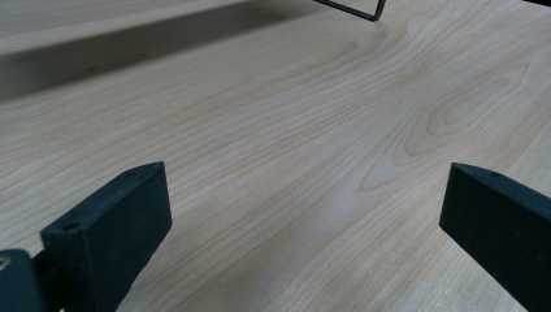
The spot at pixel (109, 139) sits 17cm from the camera.
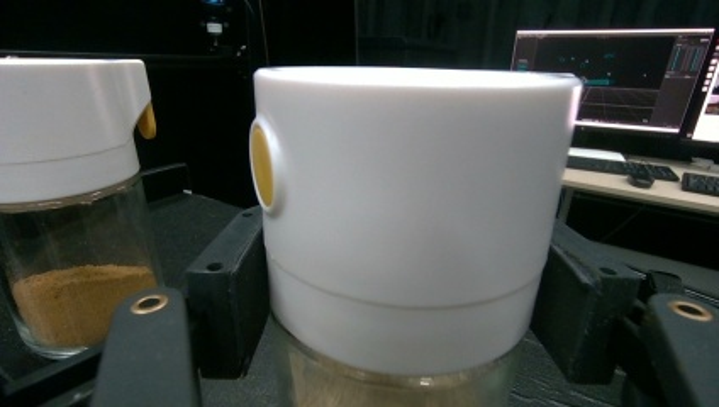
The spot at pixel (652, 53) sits 186cm from the camera.
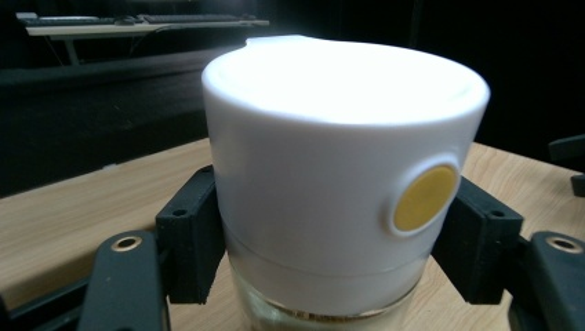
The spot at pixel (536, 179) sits 30cm from the camera.
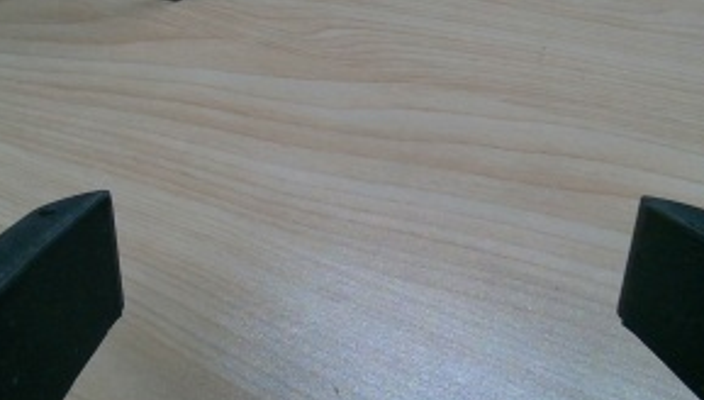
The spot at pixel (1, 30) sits 19cm from the camera.
